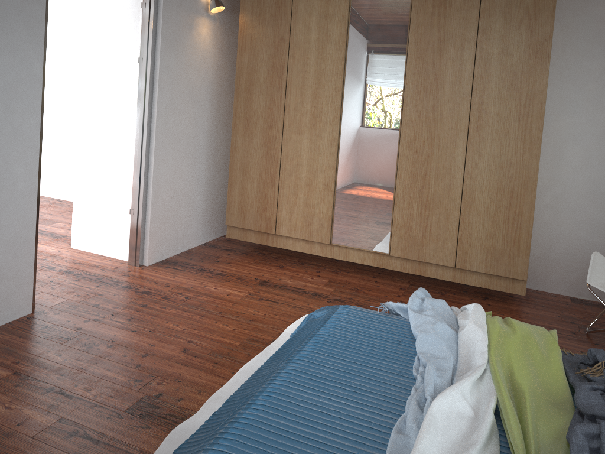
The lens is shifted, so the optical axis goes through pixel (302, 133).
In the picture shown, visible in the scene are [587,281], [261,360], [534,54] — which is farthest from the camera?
[534,54]

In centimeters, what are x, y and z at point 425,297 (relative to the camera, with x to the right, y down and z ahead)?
(56, 74, 233)

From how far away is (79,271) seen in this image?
345 cm

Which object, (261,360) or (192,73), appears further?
(192,73)

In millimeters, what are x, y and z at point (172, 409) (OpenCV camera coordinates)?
(-509, 1085, 2024)

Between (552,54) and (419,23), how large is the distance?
41.2 inches

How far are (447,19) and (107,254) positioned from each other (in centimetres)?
292

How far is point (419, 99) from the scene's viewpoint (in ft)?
11.4

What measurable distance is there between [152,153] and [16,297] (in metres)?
1.24

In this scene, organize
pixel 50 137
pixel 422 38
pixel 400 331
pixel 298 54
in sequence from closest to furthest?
pixel 400 331 → pixel 422 38 → pixel 298 54 → pixel 50 137

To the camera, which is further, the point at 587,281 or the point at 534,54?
the point at 534,54

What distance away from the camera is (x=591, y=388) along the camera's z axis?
5.25ft

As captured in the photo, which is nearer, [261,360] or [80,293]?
[261,360]

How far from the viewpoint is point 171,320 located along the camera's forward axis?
9.25 feet

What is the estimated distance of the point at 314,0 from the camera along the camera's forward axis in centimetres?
374

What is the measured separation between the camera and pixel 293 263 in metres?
3.95

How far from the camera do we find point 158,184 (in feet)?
12.1

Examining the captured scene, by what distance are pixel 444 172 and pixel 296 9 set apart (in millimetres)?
1577

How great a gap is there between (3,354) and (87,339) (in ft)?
1.16

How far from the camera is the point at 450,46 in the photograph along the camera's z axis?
11.1 ft

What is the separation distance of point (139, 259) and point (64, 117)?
8.35 feet

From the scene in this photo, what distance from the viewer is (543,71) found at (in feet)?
10.4

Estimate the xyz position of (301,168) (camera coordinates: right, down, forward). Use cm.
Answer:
(-1, 26, 381)
